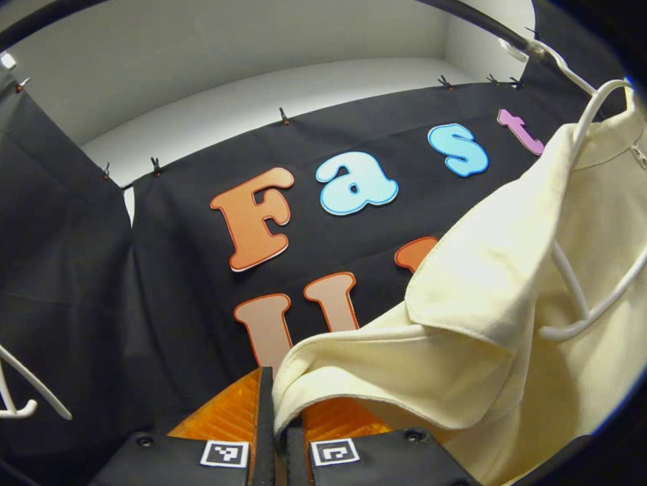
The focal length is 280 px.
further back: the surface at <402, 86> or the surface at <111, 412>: the surface at <402, 86>
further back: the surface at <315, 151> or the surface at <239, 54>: the surface at <239, 54>
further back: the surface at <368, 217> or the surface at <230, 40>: the surface at <230, 40>
